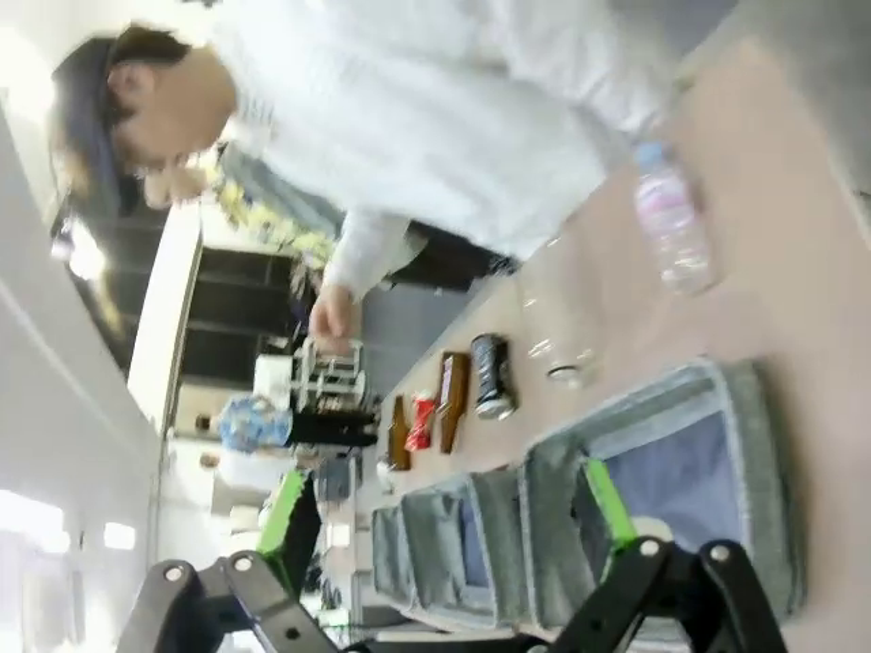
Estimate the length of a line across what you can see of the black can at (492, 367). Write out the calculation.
True size ≈ 13.4 cm
Edge pixels: (490, 333), (496, 419)
Size in the image = √((496 - 490)² + (419 - 333)²) = 86 px
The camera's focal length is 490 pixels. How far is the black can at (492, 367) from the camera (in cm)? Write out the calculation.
Depth = focal length · true size / size in the image = 490 · 13.4 / 86 = 76.3 cm
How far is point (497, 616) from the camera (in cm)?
54.4
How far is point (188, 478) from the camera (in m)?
3.955
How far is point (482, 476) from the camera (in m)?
0.617
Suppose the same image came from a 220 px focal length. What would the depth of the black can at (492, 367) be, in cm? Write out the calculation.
Depth = focal length · true size / size in the image = 220 · 13.4 / 86 = 34.3 cm
